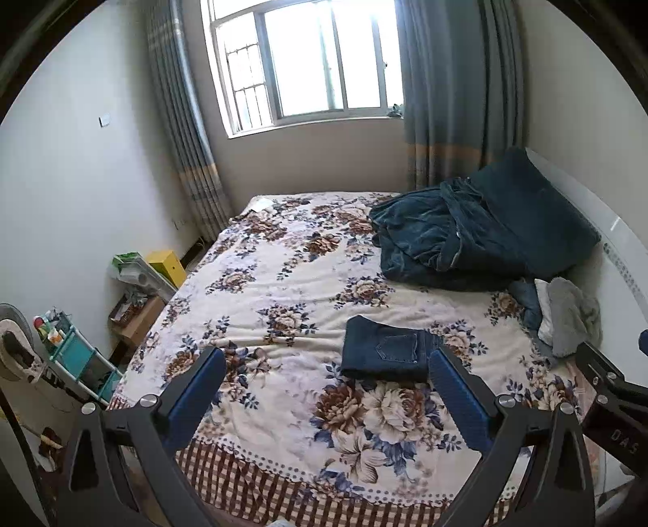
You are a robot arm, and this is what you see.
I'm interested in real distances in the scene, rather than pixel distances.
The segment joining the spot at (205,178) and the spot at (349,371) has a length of six feet.
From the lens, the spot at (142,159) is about four feet away.
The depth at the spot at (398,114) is five feet.
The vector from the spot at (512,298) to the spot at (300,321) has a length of three feet.
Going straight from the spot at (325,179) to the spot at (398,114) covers two feet.
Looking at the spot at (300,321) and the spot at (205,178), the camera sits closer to the spot at (300,321).
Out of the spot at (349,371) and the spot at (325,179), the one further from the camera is the spot at (325,179).
